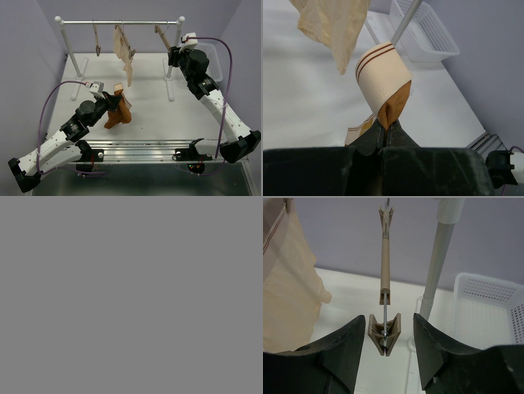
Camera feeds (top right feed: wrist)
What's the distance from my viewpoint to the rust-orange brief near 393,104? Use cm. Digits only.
10.9
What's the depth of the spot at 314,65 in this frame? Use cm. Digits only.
45.1
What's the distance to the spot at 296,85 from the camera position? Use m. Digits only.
0.399
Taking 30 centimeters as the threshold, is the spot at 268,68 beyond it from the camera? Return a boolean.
True
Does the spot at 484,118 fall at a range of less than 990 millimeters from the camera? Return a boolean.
True
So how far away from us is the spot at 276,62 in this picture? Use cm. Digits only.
40.2
